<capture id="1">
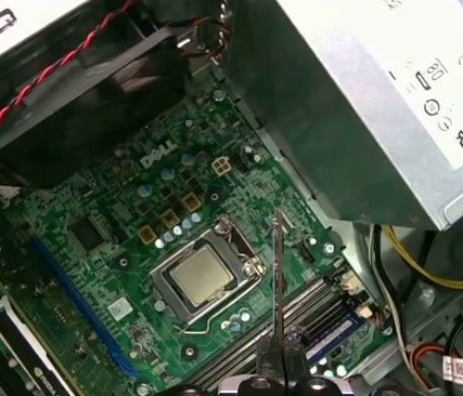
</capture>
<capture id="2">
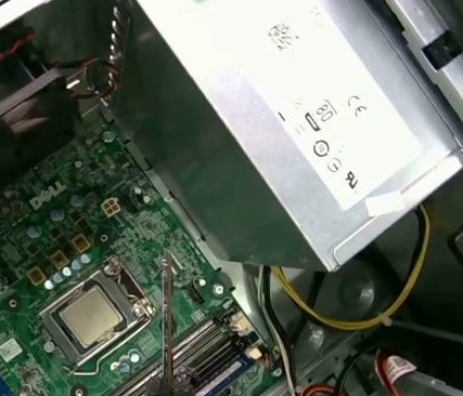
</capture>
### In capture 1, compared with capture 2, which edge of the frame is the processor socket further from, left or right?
Left

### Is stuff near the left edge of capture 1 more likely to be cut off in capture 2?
Yes

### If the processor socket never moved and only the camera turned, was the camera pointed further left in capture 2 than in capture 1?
No

